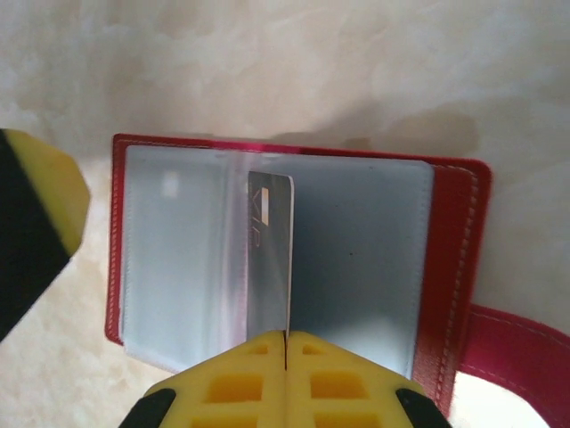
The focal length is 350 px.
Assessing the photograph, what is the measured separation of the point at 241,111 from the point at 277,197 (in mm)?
45

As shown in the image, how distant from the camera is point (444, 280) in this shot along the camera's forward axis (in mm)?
102

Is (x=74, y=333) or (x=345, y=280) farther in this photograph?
(x=74, y=333)

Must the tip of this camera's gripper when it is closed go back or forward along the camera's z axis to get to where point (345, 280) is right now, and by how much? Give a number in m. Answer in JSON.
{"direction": "forward", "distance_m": 0.023}

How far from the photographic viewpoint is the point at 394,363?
0.365 ft

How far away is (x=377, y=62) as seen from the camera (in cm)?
10.9

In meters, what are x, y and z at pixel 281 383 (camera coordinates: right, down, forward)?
(-0.001, 0.031, 0.066)

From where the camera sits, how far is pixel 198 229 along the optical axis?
5.77 inches

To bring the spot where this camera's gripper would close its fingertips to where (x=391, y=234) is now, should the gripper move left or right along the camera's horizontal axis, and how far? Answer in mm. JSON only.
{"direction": "right", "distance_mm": 32}

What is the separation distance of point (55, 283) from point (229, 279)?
14.0cm

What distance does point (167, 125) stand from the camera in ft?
0.510

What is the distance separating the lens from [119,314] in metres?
0.180

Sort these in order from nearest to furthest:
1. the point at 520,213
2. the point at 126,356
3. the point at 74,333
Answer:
1. the point at 520,213
2. the point at 126,356
3. the point at 74,333

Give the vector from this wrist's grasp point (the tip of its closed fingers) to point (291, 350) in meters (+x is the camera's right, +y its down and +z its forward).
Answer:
(0.001, -0.005, -0.015)

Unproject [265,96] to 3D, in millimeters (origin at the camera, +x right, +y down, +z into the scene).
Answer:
(-7, -45, 130)

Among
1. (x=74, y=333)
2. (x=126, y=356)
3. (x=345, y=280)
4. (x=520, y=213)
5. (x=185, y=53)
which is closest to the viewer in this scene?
(x=520, y=213)

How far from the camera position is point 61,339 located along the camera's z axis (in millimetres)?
218

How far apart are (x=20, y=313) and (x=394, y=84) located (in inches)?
4.66

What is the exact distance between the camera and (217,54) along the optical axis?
0.138 metres

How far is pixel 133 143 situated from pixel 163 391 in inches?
5.22

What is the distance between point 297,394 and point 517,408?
7.7cm

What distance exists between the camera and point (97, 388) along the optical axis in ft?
0.667

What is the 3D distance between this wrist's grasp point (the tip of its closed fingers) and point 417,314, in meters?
0.042

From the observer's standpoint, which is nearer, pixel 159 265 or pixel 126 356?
pixel 159 265

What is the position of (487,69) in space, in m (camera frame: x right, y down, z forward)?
(0.055, -0.041, 0.095)

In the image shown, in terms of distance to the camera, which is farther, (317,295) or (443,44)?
(317,295)
